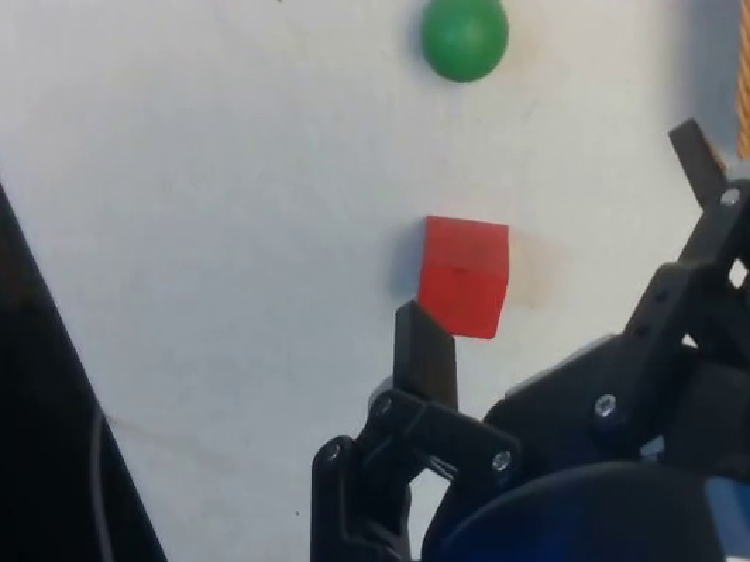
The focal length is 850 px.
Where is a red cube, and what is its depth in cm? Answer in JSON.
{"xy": [465, 252], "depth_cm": 48.1}
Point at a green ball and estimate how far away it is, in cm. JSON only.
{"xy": [463, 31], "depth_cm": 39.7}
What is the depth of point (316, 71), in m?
0.453
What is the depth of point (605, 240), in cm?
51.3
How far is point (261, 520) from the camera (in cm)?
70.2
